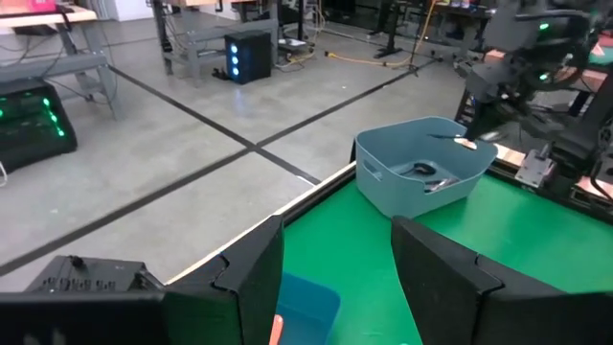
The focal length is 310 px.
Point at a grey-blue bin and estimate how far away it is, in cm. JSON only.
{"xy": [397, 145], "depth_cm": 71.2}
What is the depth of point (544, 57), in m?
0.391
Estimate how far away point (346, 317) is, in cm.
44.0
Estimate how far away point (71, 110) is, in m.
2.672
